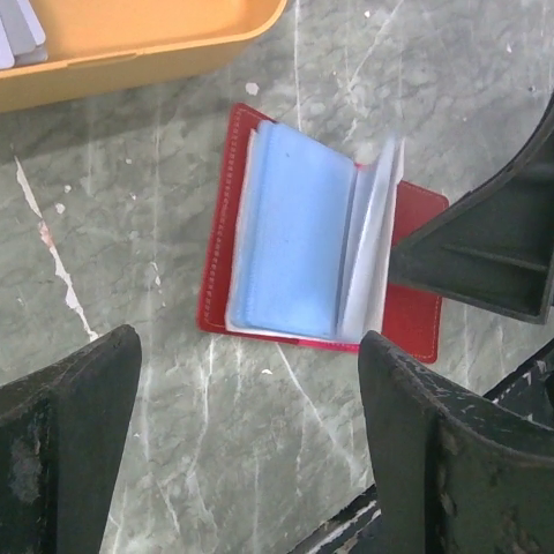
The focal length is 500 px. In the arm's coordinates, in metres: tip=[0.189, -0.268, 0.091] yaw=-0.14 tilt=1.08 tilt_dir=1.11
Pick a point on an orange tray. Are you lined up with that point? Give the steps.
Orange tray: at (186, 49)
Where the gripper would land if it went straight down: (157, 335)
Offset right in the picture ≈ -0.009 m (as if seen from straight overhead; perspective puts the point's pixel right of the landing spot)
Offset up in the picture ≈ 0.107 m
Picture right, in the arm's axes = (cos(yaw), sin(yaw)) = (cos(-0.14), sin(-0.14)) = (0.990, -0.140)
Picture up, in the arm's axes = (-sin(yaw), cos(yaw)) = (0.140, 0.990)
Move = offset right · picture right + offset up · picture up = -0.009 · (0.990, -0.140) + 0.107 · (0.140, 0.990) = (0.006, 0.107) m
New position = tip + move = (0.189, -0.268) + (0.006, 0.107) = (0.195, -0.161) m
Distance to move = √(0.006² + 0.107²) = 0.107 m
Lined up (within 0.02 m)? 0.107 ≥ 0.02, so no
